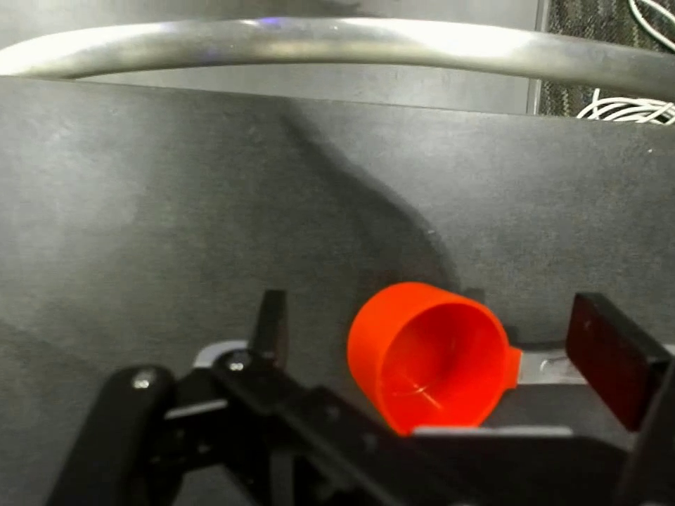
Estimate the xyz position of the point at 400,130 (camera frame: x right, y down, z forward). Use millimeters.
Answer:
(25, -50, 208)

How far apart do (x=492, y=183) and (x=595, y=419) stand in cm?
11.3

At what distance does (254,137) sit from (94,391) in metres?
0.128

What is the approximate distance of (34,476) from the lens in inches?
8.83

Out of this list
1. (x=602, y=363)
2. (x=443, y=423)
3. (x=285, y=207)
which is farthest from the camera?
(x=285, y=207)

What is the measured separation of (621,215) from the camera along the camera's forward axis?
21.4 centimetres

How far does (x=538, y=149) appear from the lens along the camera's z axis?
210mm

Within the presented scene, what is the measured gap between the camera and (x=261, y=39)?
28.2cm

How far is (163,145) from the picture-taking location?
207mm

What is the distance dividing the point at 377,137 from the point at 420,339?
0.084 meters

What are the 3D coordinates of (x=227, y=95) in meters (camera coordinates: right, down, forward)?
(-0.044, -0.063, 0.205)

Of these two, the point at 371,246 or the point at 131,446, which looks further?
the point at 371,246

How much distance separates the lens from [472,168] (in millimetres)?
211

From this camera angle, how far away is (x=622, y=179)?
0.212 meters

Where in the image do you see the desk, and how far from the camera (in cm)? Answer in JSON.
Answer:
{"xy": [166, 211], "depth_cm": 21.0}

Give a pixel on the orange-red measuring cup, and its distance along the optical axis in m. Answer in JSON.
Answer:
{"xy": [429, 358], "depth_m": 0.213}

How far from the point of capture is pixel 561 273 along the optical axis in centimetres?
21.7

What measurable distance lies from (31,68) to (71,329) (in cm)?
15.6

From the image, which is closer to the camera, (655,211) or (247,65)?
(655,211)
